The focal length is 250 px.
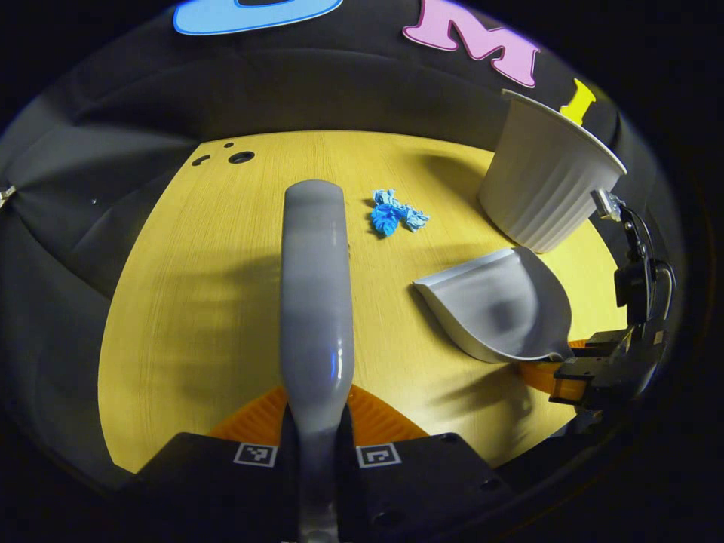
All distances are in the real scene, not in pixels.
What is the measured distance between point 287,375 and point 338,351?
25 millimetres

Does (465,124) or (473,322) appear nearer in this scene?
(473,322)

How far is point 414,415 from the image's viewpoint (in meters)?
0.191

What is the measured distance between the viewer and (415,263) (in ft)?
0.973

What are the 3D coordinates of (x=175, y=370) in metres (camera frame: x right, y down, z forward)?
(-0.184, 0.117, 0.171)

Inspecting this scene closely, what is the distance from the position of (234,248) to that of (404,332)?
23.1 cm

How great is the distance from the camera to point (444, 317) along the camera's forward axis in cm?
23.0

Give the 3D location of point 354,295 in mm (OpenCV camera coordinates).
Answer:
(-7, 29, 259)

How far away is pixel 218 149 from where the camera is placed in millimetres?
421

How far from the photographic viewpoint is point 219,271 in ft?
0.813

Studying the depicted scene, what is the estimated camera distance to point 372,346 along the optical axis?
228 millimetres

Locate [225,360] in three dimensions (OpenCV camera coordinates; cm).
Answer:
(-12.9, 10.0, 19.2)

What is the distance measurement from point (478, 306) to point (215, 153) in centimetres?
60.1

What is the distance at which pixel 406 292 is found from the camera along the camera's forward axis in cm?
27.0

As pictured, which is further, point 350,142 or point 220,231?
point 350,142

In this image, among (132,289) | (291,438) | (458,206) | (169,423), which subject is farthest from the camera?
(458,206)

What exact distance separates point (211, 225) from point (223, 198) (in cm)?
7.0

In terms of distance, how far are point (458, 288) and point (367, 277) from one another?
11.5 centimetres

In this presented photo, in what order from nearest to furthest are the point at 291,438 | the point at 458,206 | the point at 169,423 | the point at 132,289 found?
the point at 291,438 → the point at 169,423 → the point at 132,289 → the point at 458,206

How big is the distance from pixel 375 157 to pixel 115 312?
1.766 feet

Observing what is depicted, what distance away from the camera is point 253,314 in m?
0.226

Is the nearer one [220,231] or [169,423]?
[169,423]

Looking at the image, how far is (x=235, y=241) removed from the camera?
27.7 centimetres
